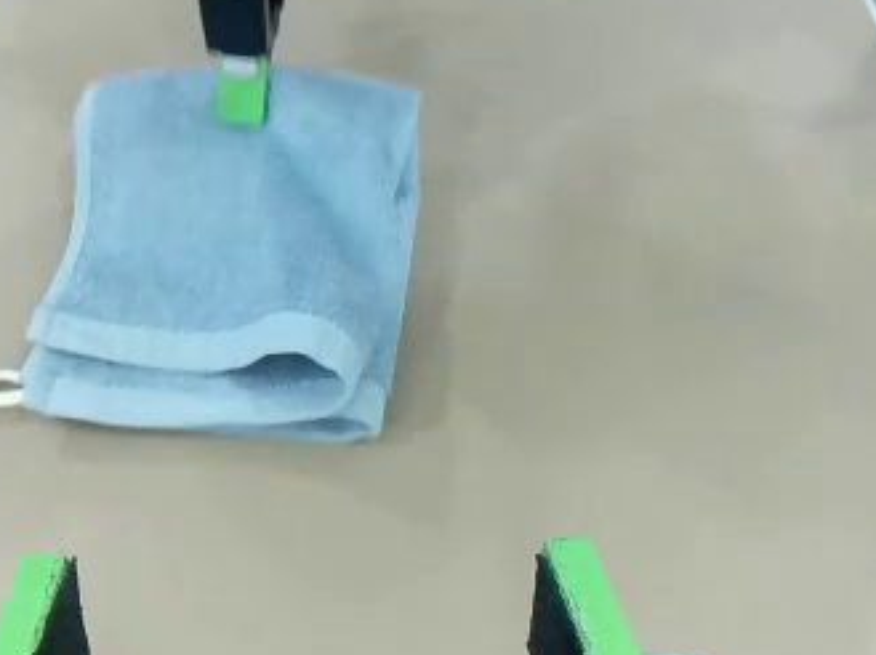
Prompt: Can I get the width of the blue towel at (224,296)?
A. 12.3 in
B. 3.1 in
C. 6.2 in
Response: C.

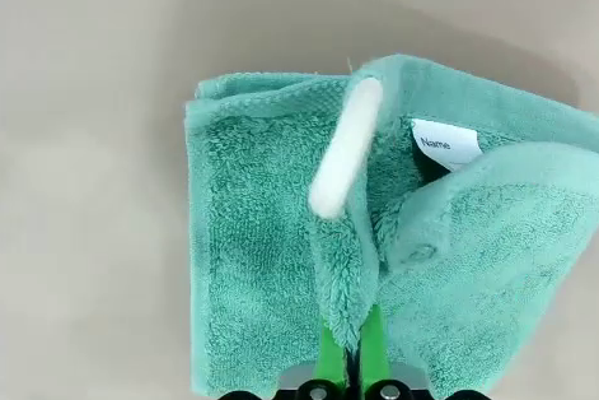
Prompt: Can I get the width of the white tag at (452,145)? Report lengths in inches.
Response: 0.6 in

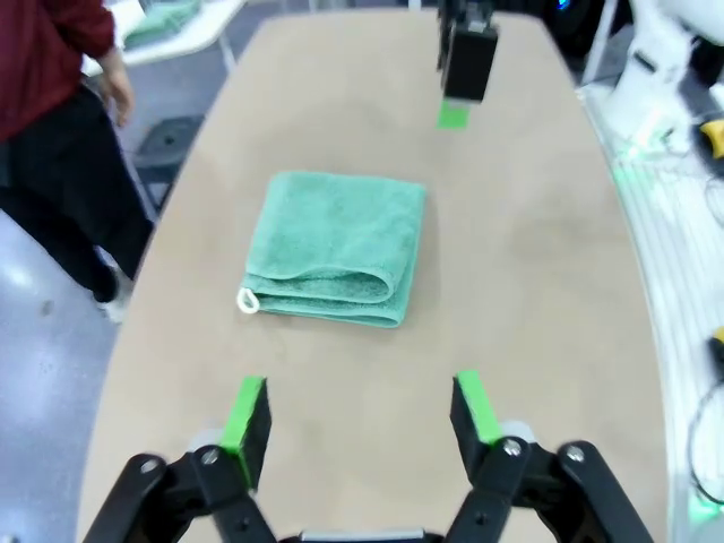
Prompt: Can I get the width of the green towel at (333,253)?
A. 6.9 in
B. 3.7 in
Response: A.

